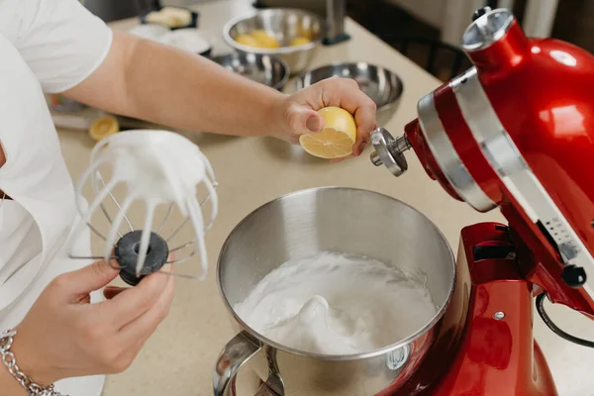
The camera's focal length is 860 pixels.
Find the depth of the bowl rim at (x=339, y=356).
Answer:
80 centimeters.
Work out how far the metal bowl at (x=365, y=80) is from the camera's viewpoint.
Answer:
157 centimeters.
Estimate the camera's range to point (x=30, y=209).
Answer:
97 centimeters.
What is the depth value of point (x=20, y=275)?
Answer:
98 centimeters.
